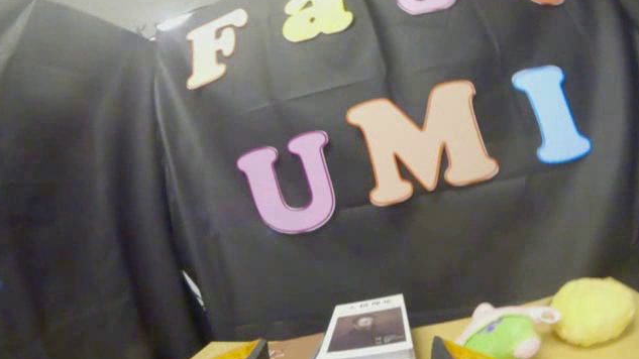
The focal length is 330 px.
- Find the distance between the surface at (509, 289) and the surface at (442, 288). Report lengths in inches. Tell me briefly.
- That's roughly 7.9 inches.
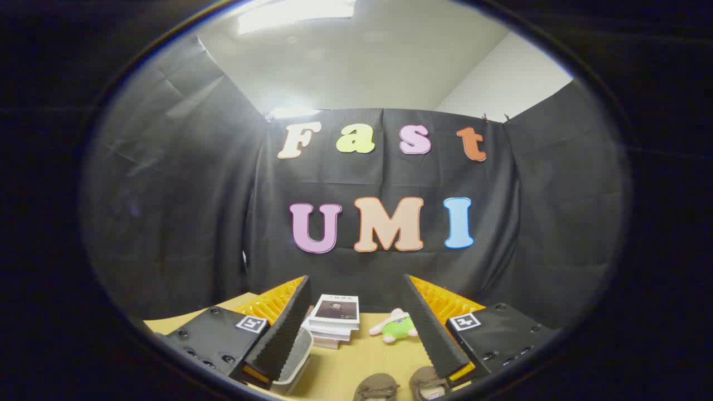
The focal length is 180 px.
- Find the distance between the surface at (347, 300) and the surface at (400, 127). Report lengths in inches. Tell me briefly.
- That's roughly 46.7 inches.
